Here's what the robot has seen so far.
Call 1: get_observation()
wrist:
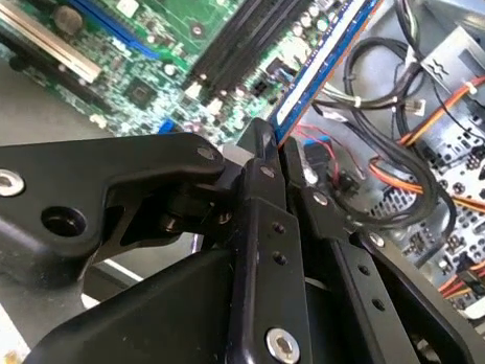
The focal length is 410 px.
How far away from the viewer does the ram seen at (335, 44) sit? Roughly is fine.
0.14 meters
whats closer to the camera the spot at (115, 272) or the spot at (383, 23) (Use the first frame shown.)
the spot at (115, 272)
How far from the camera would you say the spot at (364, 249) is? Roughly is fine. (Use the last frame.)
0.11 meters
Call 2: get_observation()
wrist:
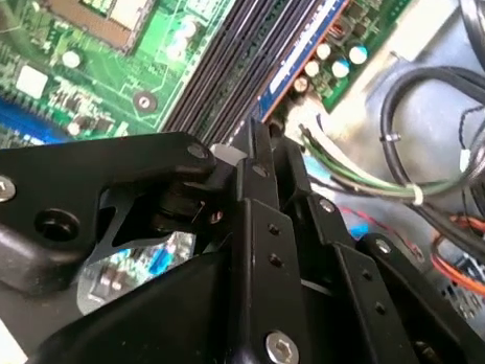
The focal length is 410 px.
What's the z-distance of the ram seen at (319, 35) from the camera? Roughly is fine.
0.16 meters
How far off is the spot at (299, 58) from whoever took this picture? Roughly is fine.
0.16 meters
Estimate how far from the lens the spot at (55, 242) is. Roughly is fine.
0.07 meters
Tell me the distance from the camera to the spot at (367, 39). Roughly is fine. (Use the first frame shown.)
0.32 meters
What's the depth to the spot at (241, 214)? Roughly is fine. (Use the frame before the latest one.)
0.10 meters
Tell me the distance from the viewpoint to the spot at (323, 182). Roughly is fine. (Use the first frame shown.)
0.31 meters
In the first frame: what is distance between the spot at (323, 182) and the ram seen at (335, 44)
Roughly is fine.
0.18 meters
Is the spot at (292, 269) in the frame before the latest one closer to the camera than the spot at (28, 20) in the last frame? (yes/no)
yes
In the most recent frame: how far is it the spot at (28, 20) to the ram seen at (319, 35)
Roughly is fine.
0.13 meters
